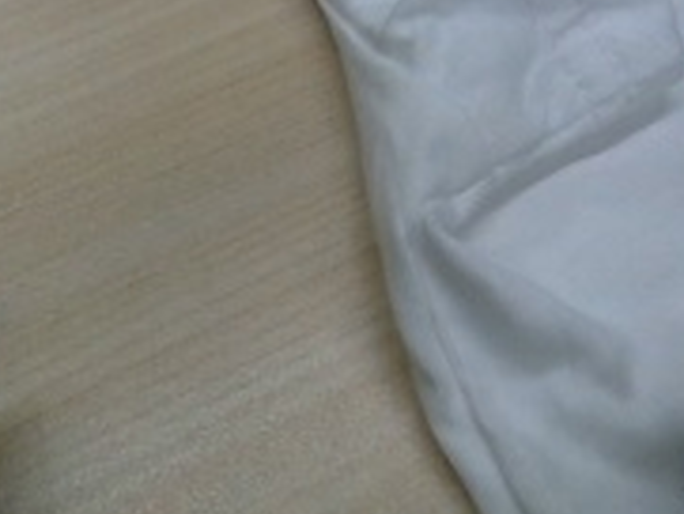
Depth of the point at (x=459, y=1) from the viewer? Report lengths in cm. approximately 12.1 centimetres
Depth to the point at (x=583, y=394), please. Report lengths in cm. approximately 10.8 centimetres
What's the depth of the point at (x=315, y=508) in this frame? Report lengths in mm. approximately 98 millimetres
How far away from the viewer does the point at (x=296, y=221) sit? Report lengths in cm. approximately 11.9 centimetres
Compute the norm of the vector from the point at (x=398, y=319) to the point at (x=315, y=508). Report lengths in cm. approximately 2.8 centimetres
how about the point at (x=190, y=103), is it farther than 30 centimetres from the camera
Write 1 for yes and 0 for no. 0
